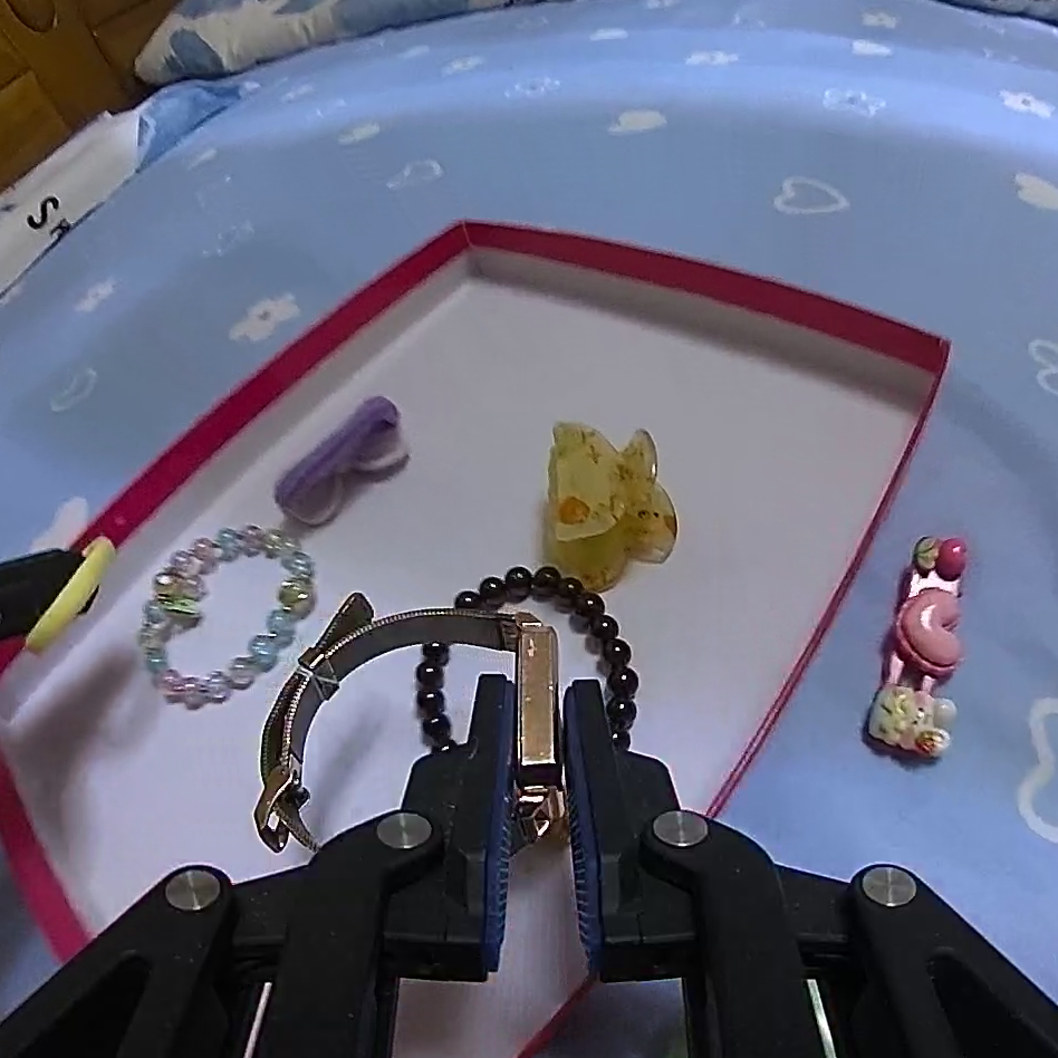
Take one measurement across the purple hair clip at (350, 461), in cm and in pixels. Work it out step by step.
Physical span ≈ 5.0 cm
Endpoints: (289, 516), (400, 417)
Span in pixels = sqrt((400 - 289)^2 + (516 - 417)^2) = 149 px
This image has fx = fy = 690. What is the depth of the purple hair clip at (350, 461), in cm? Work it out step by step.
Distance from the camera = focal length * physical span / span in pixels = 690 * 5.0 / 149 = 23.2 cm
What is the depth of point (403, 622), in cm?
13.6
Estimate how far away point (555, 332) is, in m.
0.258
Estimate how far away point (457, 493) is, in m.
0.218
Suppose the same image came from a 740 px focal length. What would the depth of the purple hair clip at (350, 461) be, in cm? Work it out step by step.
Distance from the camera = focal length * physical span / span in pixels = 740 * 5.0 / 149 = 24.8 cm
